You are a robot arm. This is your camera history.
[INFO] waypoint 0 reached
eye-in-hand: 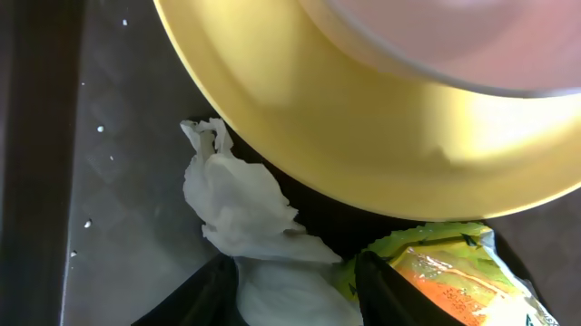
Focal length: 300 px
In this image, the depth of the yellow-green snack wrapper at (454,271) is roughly 9.3 cm.
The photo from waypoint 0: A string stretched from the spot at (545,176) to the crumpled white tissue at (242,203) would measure 10.2 cm.
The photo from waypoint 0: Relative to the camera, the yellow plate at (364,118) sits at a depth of 10.1 cm.
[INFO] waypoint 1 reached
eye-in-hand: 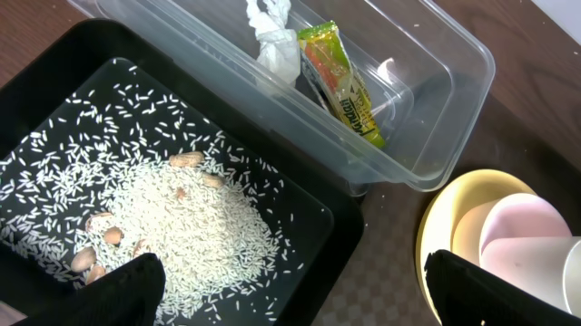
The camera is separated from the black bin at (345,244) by 26.1 cm.
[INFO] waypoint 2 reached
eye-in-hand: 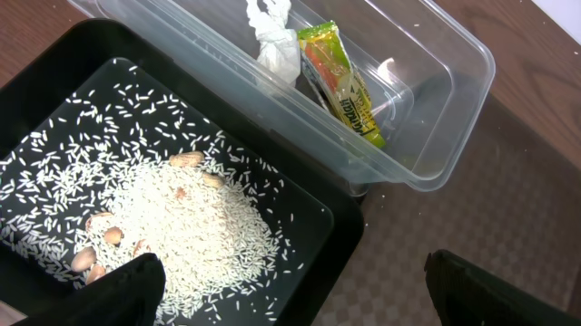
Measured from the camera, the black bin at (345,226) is 26.8 cm away.
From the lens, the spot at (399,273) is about 28.6 cm away.
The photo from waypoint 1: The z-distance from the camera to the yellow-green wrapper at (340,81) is 27.8 cm.
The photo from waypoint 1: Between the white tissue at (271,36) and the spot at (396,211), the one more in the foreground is the white tissue at (271,36).
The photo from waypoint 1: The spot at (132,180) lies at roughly 23.7 cm from the camera.
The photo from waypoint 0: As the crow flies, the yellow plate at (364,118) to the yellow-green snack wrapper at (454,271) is 5.7 cm.
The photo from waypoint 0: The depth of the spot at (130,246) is 10.5 cm.
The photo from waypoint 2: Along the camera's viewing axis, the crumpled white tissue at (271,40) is 25.4 cm out.
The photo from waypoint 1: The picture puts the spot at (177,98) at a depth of 25.7 cm.
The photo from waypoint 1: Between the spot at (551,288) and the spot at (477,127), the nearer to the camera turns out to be the spot at (551,288).
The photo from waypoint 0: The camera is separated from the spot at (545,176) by 9.9 cm.
